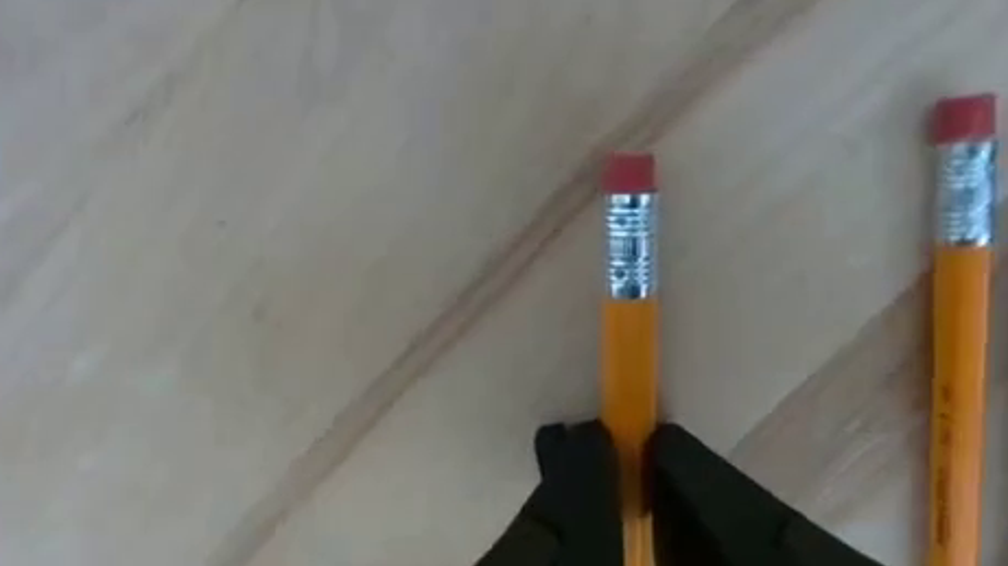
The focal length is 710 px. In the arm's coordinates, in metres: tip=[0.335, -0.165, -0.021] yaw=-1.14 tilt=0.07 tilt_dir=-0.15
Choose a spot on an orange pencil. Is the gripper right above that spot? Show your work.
Orange pencil: at (626, 339)
Where the gripper would land: (633, 447)
Offset right in the image ≈ -0.002 m
Offset up in the image ≈ 0.020 m
Image right, in the arm's axes = (cos(yaw), sin(yaw)) = (cos(-1.14), sin(-1.14)) = (0.418, -0.909)
Image up, in the arm's axes = (-sin(yaw), cos(yaw)) = (0.909, 0.418)
Move = offset right × image right + offset up × image up = -0.002 × (0.418, -0.909) + 0.020 × (0.909, 0.418) = (0.017, 0.010) m
New position = tip + move = (0.335, -0.165) + (0.017, 0.010) = (0.352, -0.155) m
Length of the move = √(0.017² + 0.010²) = 0.01972 m
Lined up (within 0.02 m)? 0.01972 < 0.02, so yes
